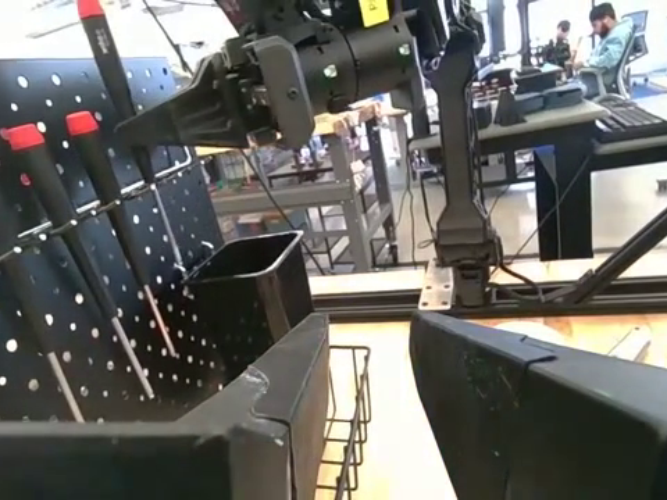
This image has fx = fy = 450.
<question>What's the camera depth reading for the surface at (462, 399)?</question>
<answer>3.1 in</answer>
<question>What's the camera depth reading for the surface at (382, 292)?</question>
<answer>30.9 in</answer>
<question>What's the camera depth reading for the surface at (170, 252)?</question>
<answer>14.1 in</answer>
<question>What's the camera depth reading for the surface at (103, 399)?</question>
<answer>11.2 in</answer>
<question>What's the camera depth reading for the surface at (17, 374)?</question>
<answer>9.2 in</answer>
